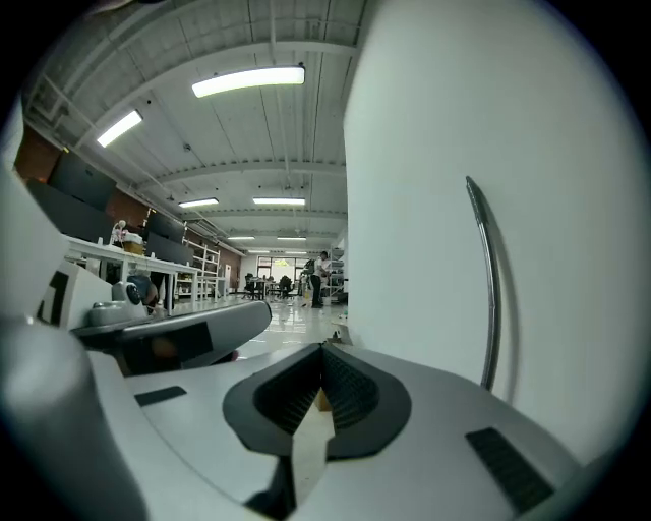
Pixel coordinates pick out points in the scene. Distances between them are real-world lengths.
The spot at (389, 170) and the spot at (334, 134) are 2.44 meters apart.
From the viewpoint of this photo, the spot at (389, 170) is 0.54 meters away.
Relative to the camera, the spot at (334, 134) sits at a depth of 2.14 meters.
From where the picture was taken, the spot at (324, 189) is about 3.81 meters away.
The spot at (406, 249) appears at a camera distance of 0.45 meters.
In this image, the depth of the spot at (301, 128) is roughly 2.02 meters.
The camera sees the spot at (431, 223) at a depth of 0.34 meters.
From the viewpoint of this photo, the spot at (324, 191) is 3.90 meters away.
